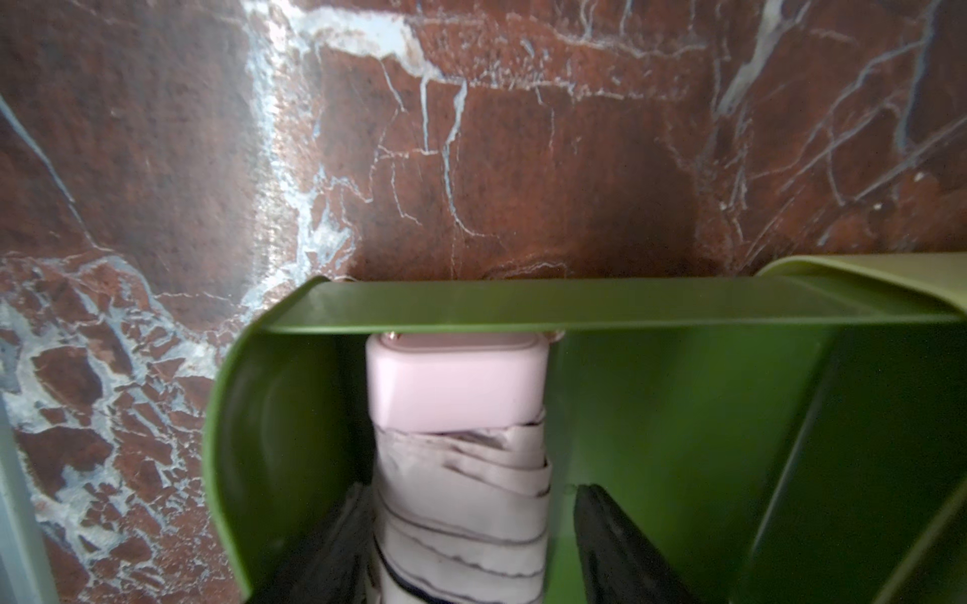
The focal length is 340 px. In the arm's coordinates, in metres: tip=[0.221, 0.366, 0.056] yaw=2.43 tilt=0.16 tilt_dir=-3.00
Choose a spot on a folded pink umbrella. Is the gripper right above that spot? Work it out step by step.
Folded pink umbrella: at (460, 470)
Going straight down, the gripper lands at: (473, 492)
Offset right in the image ≈ -0.004 m
Offset up in the image ≈ 0.006 m
Image right, in the arm's axes = (cos(yaw), sin(yaw)) = (cos(2.43), sin(2.43)) = (-0.757, 0.653)
Image up, in the arm's axes = (-sin(yaw), cos(yaw)) = (-0.653, -0.757)
Move = offset right × image right + offset up × image up = -0.004 × (-0.757, 0.653) + 0.006 × (-0.653, -0.757) = (-0.001, -0.007) m
Target = tip + move = (0.221, 0.366) + (-0.001, -0.007) = (0.220, 0.359) m
Length of the move = √((-0.001)² + (-0.007)²) = 0.007 m
Lined up (within 0.02 m)? 0.007 < 0.02, so yes
